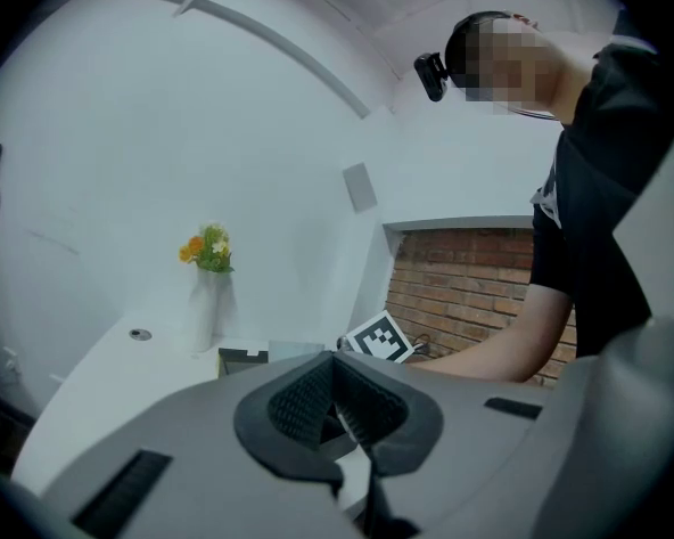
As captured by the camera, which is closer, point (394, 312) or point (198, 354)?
point (198, 354)

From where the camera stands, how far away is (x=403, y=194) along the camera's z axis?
761 mm

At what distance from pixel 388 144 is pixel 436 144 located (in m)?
0.256

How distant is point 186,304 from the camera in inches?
17.32

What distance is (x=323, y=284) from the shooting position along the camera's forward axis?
784 millimetres

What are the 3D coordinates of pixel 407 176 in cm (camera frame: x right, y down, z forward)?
(35.1, -46.9, 77.1)

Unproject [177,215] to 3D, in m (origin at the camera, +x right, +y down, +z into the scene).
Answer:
(-0.496, -0.170, 0.405)

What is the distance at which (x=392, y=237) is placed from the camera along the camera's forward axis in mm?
860

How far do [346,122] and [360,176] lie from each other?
389mm

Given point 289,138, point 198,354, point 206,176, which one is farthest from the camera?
point 289,138

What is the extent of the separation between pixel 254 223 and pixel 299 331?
0.482 metres

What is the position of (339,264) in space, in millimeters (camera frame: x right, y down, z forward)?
(14, -22, 832)

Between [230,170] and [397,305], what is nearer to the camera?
[230,170]

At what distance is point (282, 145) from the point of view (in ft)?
1.961

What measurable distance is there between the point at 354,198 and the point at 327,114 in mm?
476

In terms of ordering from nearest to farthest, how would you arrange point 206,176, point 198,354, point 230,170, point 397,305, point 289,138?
point 198,354
point 206,176
point 230,170
point 289,138
point 397,305

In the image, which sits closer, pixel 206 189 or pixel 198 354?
pixel 198 354

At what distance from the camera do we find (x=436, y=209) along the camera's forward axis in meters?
0.623

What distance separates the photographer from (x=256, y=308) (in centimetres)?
60.1

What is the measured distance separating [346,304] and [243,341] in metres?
0.452

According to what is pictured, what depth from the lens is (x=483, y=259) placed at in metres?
0.570

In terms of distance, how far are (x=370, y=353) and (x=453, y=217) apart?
2.063ft

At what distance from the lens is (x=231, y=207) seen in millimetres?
514
